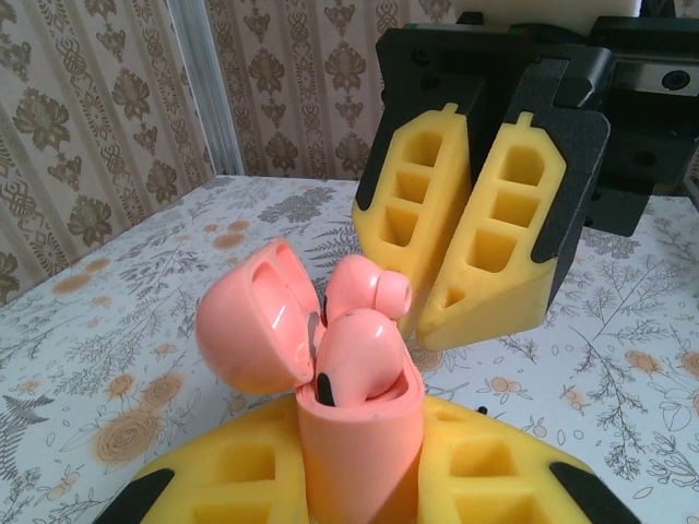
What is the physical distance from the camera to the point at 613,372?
0.302 m

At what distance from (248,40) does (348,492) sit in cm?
75.3

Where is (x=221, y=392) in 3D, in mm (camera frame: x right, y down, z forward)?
(-101, 99, 324)

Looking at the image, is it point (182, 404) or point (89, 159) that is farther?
point (89, 159)

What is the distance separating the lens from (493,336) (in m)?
0.119

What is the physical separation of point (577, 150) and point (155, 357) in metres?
0.363

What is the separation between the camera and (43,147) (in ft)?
1.691

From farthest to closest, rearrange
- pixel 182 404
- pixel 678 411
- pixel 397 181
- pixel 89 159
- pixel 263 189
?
1. pixel 263 189
2. pixel 89 159
3. pixel 182 404
4. pixel 678 411
5. pixel 397 181

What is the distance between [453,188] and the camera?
125mm

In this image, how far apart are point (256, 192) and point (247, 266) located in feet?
2.058

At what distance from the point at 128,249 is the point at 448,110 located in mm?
531

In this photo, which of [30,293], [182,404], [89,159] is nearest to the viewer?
[182,404]

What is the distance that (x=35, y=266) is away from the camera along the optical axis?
52.2cm

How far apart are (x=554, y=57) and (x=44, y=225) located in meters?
0.605

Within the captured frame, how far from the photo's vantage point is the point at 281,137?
0.757 meters

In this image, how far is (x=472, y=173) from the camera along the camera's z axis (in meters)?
0.137

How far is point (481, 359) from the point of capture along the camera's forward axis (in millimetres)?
326

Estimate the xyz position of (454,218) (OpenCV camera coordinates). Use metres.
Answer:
(0.032, -0.014, 0.132)

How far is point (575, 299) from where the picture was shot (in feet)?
1.227

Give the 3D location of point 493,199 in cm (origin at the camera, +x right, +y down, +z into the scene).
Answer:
(3.6, -1.6, 11.0)

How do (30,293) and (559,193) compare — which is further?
(30,293)

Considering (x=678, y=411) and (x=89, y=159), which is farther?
(x=89, y=159)

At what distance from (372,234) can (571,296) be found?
32.1 centimetres
